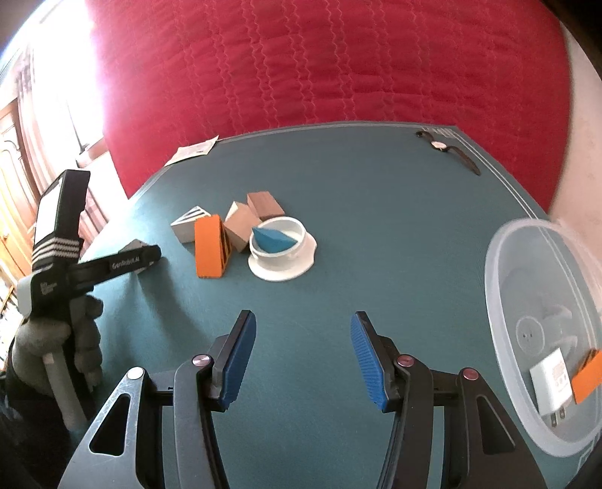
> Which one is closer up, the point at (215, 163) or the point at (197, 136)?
It looks like the point at (215, 163) is nearer.
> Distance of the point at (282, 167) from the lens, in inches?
13.8 in or so.
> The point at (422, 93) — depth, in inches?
The camera is 15.8 in from the point at (422, 93).
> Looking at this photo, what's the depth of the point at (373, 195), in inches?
It's about 10.3 in away.
